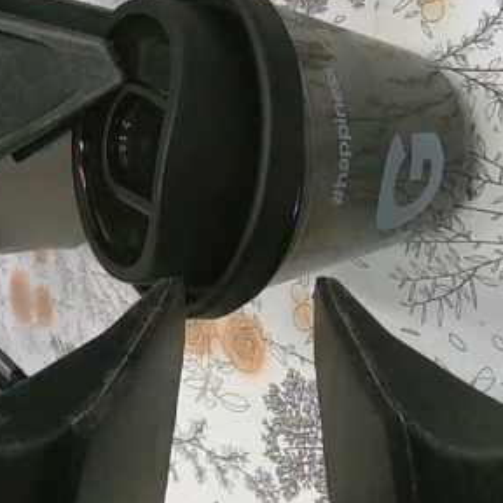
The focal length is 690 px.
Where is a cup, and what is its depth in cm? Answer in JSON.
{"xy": [336, 149], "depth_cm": 16.1}
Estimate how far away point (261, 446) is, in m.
0.307
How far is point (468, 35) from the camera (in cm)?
21.9
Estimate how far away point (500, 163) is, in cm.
21.3
